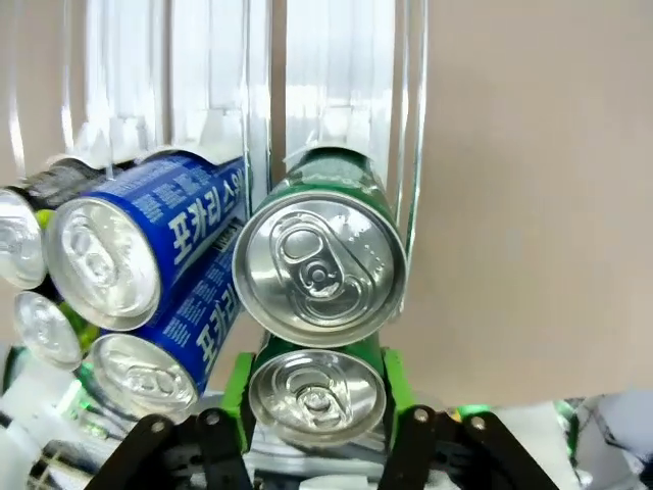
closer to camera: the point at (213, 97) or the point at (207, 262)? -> point at (207, 262)
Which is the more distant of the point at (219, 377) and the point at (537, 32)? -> point at (219, 377)
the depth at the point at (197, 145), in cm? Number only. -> 17
